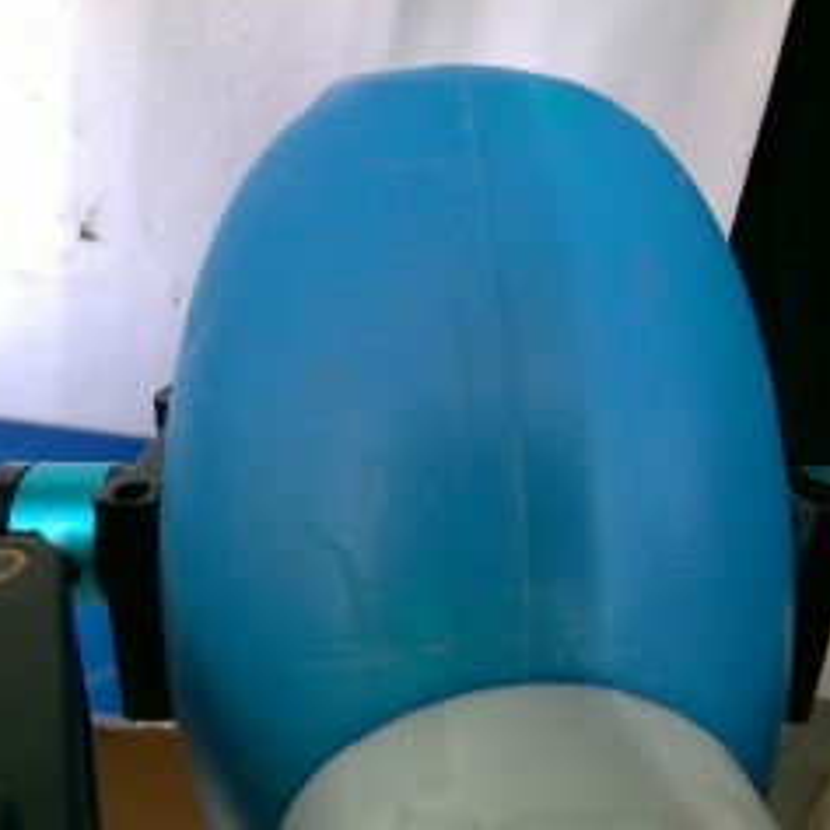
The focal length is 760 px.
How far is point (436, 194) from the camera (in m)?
0.071
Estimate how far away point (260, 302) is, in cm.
7.1
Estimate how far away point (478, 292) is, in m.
0.067
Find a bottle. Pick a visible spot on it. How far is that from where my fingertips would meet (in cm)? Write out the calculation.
Where the fingertips would meet: pixel (440, 460), depth ~ 11.4 cm
Bottle: pixel (474, 446), depth ~ 6.4 cm
Ahead = object depth - fingertip depth = 6.4 - 11.4 = -5.0 cm
Right of the fingertips ~ -0.1 cm
Down from the fingertips ~ -0.4 cm
Distance = sqrt(ahead**2 + right**2 + down**2) = sqrt((-5.0)**2 + (-0.1)**2 + (-0.4)**2) = 5.0 cm
